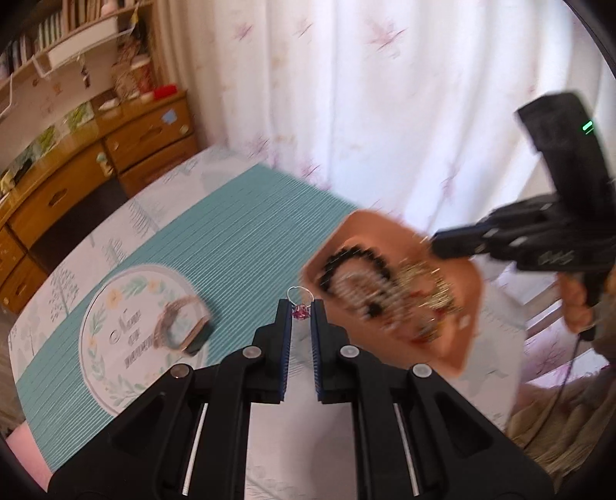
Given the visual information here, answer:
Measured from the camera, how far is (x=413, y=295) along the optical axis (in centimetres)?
23.8

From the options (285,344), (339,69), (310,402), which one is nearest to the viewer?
(285,344)

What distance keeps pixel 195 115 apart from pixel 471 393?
1.044 metres

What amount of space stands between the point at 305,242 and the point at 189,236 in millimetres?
159

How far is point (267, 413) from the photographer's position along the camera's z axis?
0.557 feet

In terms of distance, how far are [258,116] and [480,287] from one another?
587mm

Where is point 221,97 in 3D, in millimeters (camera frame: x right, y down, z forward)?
(-227, -410, 550)

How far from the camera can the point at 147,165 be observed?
713mm

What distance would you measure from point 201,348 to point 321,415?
133 mm

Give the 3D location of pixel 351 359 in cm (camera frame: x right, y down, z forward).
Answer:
(1.7, 4.1, 7.4)

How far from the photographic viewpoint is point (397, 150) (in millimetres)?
366

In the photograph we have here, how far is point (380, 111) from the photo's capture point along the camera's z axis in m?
0.325

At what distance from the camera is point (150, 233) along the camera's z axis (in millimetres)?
306

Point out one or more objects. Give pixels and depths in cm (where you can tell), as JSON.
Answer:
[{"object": "peach-coloured plastic tray", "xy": [450, 346], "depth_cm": 19.6}, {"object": "cloth-covered table", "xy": [238, 246], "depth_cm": 29.1}, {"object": "small ring", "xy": [298, 300]}, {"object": "watch", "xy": [184, 327]}]

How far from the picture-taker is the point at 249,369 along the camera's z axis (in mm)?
71

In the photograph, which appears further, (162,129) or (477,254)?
(162,129)

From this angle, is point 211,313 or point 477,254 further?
point 211,313

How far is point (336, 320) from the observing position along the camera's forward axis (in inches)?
7.92
